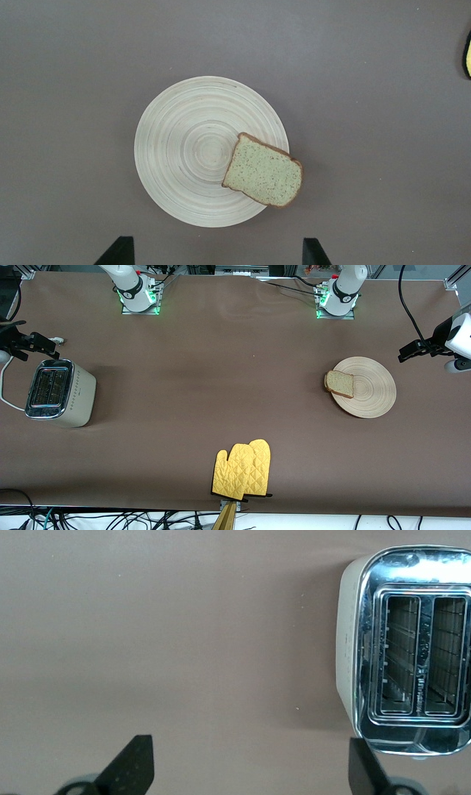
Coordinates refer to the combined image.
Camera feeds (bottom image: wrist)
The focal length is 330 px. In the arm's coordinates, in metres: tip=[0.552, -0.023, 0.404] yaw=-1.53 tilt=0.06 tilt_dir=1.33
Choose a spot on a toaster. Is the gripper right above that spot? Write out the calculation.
Toaster: at (416, 652)
Where the gripper would land: (280, 634)
Offset right in the image: about 0.167 m
Offset up in the image: about -0.001 m
Image right, in the arm's axes = (cos(yaw), sin(yaw)) = (cos(-1.53), sin(-1.53)) = (0.041, -0.999)
Image up, in the arm's axes = (-sin(yaw), cos(yaw)) = (0.999, 0.041)
Move = offset right * image right + offset up * image up = 0.167 * (0.041, -0.999) + (-0.001) * (0.999, 0.041) = (0.006, -0.167) m
Goal = tip + move = (0.552, -0.023) + (0.006, -0.167) = (0.558, -0.190) m
Length of the move = sqrt(0.006^2 + (-0.167)^2) = 0.167 m
Lined up (within 0.02 m)? 0.167 >= 0.02, so no
